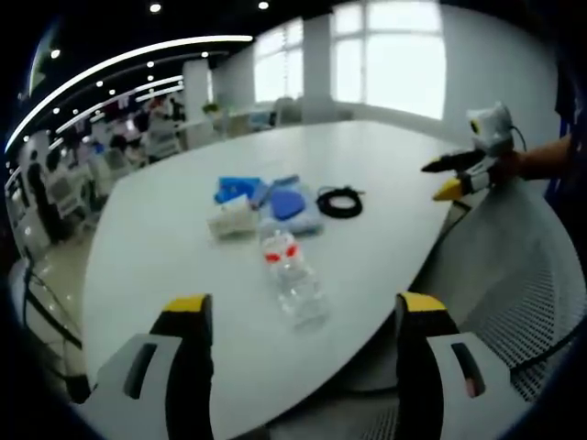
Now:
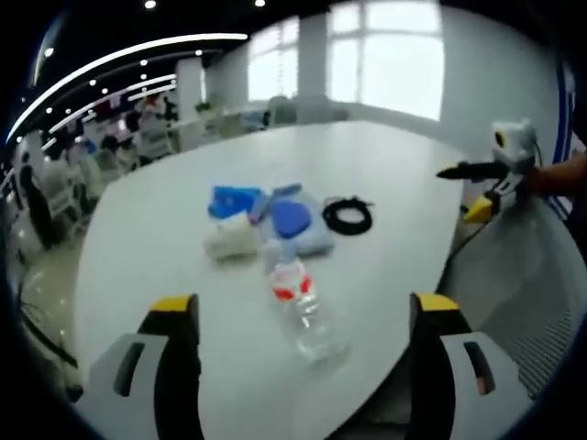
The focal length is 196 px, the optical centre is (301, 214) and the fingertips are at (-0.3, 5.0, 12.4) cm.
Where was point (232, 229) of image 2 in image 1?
[234, 211]
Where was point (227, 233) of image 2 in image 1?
[229, 213]
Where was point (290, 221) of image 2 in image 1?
[286, 206]
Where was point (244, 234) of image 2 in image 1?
[245, 215]
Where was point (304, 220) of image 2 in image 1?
[300, 205]
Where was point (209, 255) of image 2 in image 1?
[213, 233]
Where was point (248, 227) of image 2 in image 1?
[248, 210]
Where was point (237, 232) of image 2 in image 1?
[238, 213]
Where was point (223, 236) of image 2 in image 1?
[226, 216]
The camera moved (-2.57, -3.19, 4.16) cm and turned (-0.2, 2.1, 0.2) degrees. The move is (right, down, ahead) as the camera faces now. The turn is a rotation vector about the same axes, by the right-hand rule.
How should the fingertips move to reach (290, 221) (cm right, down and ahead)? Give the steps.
Same point in image 1: (286, 206)
Lens distortion: small
With the camera's turn undone = (286, 206) rotated by (0.2, -2.1, -0.2) degrees = (279, 205)
Disparity in y = 205 - 221 = -16 px
Pixels from centre = 205 - 214 = -9 px
Depth = (focal length * move down - pixels from centre * move ahead) / disparity = (196 * (-3.19) - (-9) * 4.16) / (-16) = (-625.24 - (-37.44)) / (-16) = -587.8 / (-16) = 36.7 cm
Right of the camera ~ -2.2 cm
Down from the camera ~ 1.2 cm
From the fingertips = (right, down, depth) - fingertips = (-2.2, 1.2, 36.7) - (-0.3, 5.0, 12.4) = (-1.9, -3.8, 24.3) cm
Would closing now pinch that exact spot? no
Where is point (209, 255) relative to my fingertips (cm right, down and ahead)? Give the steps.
Same point in image 1: (213, 233)
Lens distortion: too large to triangulate
Depth by eye ~ 27.7 cm
Right of the camera ~ -14.4 cm
Down from the camera ~ 6.3 cm
From the fingertips = (right, down, depth) - fingertips = (-14.4, 6.3, 27.7) - (-0.3, 5.0, 12.4) = (-14.1, 1.3, 15.3) cm
Would closing now pinch that exact spot? no
